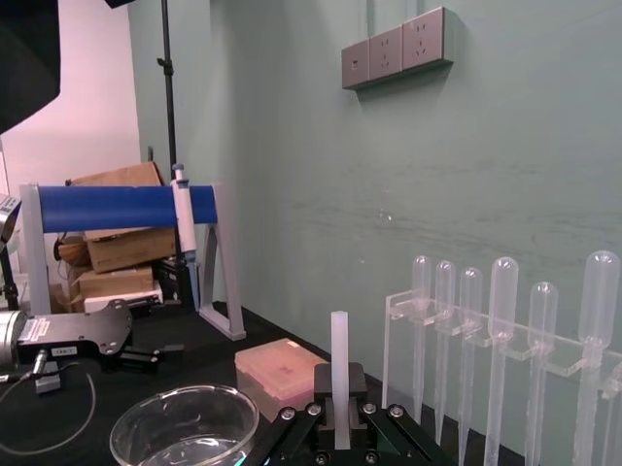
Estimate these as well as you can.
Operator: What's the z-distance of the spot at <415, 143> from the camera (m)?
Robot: 0.76 meters
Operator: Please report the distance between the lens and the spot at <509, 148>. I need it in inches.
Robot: 24 inches
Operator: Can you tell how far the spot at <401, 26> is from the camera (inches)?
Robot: 28 inches
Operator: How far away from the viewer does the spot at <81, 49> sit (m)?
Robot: 2.15 meters
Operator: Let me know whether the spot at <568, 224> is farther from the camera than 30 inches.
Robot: No
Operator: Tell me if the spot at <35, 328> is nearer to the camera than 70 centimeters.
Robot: Yes
